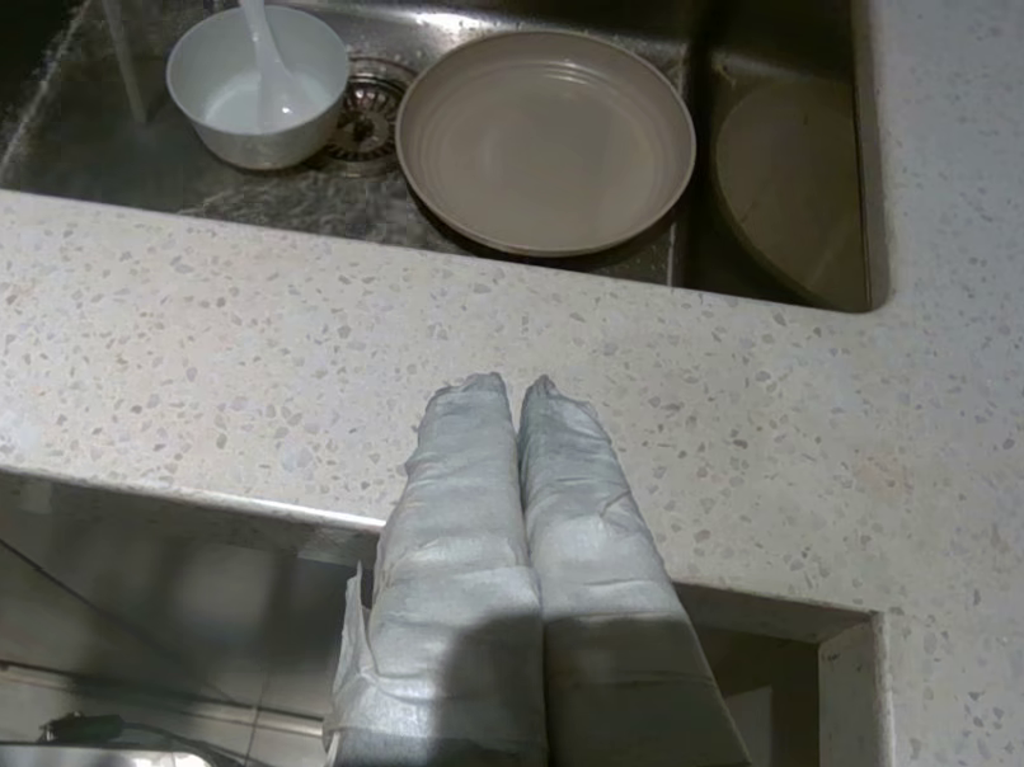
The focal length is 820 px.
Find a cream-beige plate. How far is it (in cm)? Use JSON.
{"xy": [548, 144], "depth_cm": 57.3}
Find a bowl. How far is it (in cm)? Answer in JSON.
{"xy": [208, 61], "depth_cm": 56.1}
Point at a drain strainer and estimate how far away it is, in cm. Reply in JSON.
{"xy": [361, 150], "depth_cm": 57.7}
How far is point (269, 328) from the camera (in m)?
0.260
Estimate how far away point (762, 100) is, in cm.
44.2
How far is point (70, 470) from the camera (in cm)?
24.1
